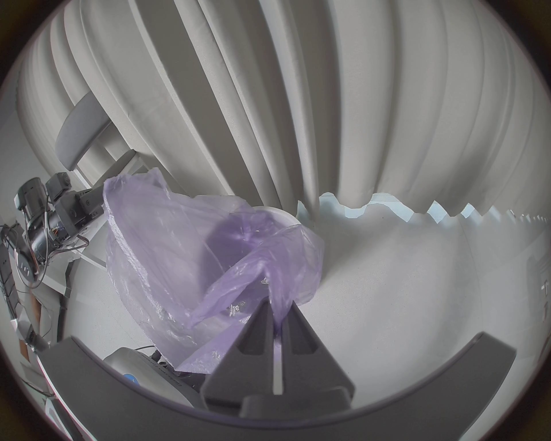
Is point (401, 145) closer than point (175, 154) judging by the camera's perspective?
Yes

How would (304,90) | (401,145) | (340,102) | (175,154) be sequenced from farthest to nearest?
(175,154)
(401,145)
(340,102)
(304,90)

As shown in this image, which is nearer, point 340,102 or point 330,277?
point 340,102

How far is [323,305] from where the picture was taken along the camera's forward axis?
1.286 feet

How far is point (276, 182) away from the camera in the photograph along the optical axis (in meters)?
0.404

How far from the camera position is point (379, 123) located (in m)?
0.268

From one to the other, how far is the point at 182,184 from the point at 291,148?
0.420 m

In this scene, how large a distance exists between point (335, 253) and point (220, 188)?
50.6 centimetres

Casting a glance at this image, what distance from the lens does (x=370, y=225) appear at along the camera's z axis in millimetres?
497

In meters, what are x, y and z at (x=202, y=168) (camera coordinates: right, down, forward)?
(-0.270, -0.193, 0.490)

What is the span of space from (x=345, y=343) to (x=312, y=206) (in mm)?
420

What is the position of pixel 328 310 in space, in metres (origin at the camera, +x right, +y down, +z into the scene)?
(0.154, 0.259, 0.378)

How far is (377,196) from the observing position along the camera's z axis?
52.6 cm

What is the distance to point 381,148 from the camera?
0.329 metres

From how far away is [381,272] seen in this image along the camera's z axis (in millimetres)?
392

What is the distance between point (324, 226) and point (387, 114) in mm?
414

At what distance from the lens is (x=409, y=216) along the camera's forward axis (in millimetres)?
462

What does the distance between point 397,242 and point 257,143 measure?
549mm

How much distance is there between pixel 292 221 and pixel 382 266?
0.363 meters

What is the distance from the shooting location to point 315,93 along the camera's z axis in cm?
26.0

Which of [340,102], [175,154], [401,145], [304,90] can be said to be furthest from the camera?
[175,154]

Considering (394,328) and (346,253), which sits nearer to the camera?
(394,328)

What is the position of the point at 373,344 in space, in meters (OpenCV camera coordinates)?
(0.267, 0.336, 0.282)
